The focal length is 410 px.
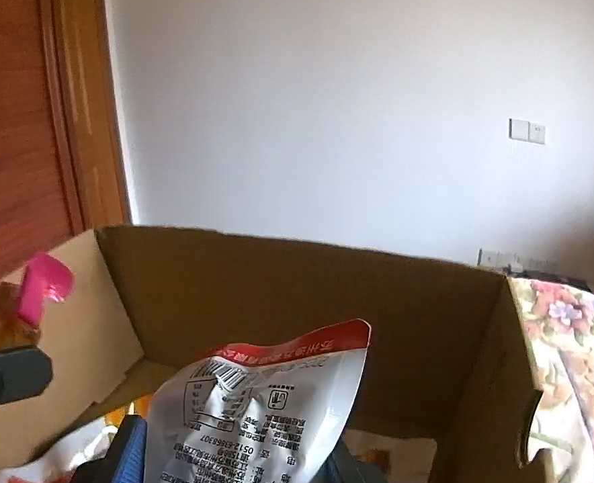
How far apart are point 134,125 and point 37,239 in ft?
4.18

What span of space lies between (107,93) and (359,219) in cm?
138.8

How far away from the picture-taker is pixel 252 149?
1910 millimetres

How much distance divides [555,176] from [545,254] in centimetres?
36.4

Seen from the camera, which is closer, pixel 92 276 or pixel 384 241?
pixel 92 276

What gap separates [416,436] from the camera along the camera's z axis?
0.26 metres

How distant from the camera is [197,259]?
28.5 centimetres

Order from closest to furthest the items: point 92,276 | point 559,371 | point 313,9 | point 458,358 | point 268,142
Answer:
point 458,358, point 92,276, point 559,371, point 313,9, point 268,142

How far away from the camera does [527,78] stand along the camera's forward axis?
1486 mm

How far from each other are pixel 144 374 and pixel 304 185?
5.407ft

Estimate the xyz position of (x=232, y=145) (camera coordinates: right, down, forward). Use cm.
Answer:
(-29.6, -46.5, 193.1)

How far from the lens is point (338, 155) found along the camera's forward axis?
6.002 ft

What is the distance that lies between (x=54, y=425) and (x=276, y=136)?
5.714 feet

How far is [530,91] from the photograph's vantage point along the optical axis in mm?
1502

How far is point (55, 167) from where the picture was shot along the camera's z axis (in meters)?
0.95

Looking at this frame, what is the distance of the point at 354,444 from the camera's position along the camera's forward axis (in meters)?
0.22

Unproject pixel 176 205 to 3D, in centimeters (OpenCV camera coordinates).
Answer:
(-62.4, -19.8, 210.6)

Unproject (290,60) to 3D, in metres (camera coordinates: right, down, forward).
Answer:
(-0.001, -0.809, 1.725)

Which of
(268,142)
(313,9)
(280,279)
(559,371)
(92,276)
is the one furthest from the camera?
(268,142)

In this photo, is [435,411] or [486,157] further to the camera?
[486,157]

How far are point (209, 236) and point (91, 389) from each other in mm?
152

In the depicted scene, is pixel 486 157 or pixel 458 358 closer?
pixel 458 358

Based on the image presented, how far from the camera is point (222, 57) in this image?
1.78 metres
